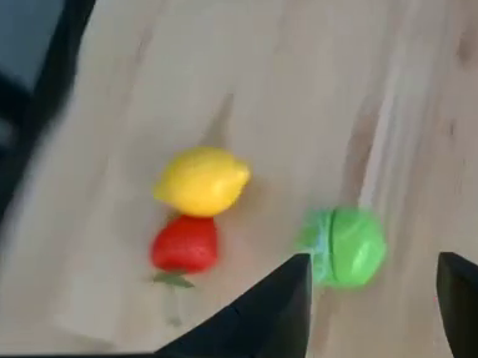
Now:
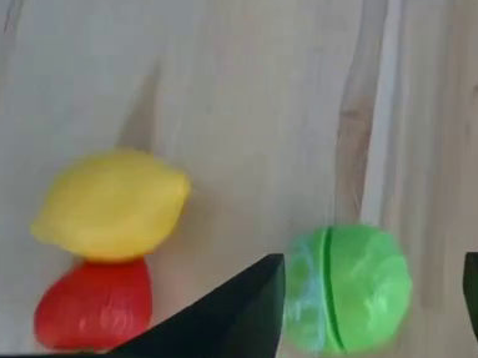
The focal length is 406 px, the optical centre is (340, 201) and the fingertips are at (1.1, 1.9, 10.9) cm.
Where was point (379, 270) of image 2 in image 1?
[363, 235]
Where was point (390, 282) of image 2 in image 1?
[369, 243]
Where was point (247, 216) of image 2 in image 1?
[284, 194]
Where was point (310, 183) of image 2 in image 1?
[326, 177]
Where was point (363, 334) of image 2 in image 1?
[351, 275]
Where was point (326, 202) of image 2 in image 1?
[336, 191]
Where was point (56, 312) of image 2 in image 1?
[166, 244]
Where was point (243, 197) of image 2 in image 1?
[282, 182]
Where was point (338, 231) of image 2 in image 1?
[340, 208]
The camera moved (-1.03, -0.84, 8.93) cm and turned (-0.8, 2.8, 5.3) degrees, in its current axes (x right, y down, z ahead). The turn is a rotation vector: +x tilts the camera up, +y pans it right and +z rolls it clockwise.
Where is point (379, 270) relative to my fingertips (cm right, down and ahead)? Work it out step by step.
In image 1: (363, 235)
Lens distortion: small
Without the rotation = (363, 235) rotated by (0.8, -2.8, -5.3) degrees = (346, 228)
Parallax in y = 228 - 270 = -42 px
Pixels from centre = 228 - 201 = 27 px
Depth = (focal length * move down - pixels from centre * move ahead) / parallax = (406 * (-0.84) - 27 * 8.93) / (-42) = (-341.04 - 241.11) / (-42) = -582.15 / (-42) = 13.9 cm
Right of the camera = (x - centre x) * depth / focal length = (379 - 340) * 13.9 / 406 = 1.3 cm
Down from the camera = (y - centre y) * depth / focal length = (270 - 201) * 13.9 / 406 = 2.4 cm
From the fingertips = (right, down, depth) - fingertips = (1.3, 2.4, 13.9) - (1.1, 1.9, 10.9) = (0.2, 0.5, 3.0) cm
Is that point where the fingertips would close? no
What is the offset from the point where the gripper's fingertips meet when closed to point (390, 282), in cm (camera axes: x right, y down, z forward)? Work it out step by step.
In image 1: (369, 243)
Lens distortion: small
Without the rotation = (369, 243) rotated by (0.8, -2.8, -5.3) degrees = (353, 235)
Parallax in y = 235 - 282 = -47 px
Pixels from centre = 235 - 201 = 34 px
Depth = (focal length * move down - pixels from centre * move ahead) / parallax = (406 * (-0.84) - 34 * 8.93) / (-47) = (-341.04 - 303.62) / (-47) = -644.66 / (-47) = 13.7 cm
Right of the camera = (x - centre x) * depth / focal length = (390 - 340) * 13.7 / 406 = 1.7 cm
Down from the camera = (y - centre y) * depth / focal length = (282 - 201) * 13.7 / 406 = 2.7 cm
From the fingertips = (right, down, depth) - fingertips = (1.7, 2.7, 13.7) - (1.1, 1.9, 10.9) = (0.6, 0.8, 2.8) cm
Is that point where the fingertips would close? no
